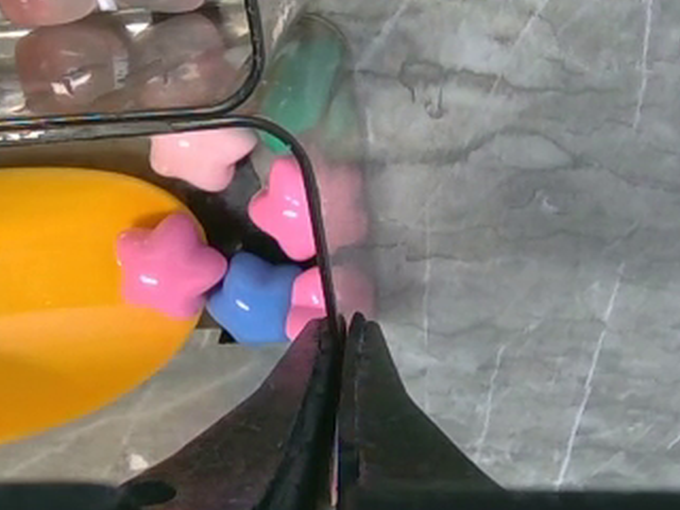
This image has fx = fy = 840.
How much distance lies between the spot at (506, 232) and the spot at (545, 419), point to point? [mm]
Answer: 56
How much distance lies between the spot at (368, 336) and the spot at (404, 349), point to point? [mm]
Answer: 75
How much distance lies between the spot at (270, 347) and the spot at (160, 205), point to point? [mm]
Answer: 55
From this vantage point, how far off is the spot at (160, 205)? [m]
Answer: 0.171
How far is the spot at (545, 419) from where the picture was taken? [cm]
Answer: 21.1
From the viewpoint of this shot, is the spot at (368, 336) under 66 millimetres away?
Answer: no
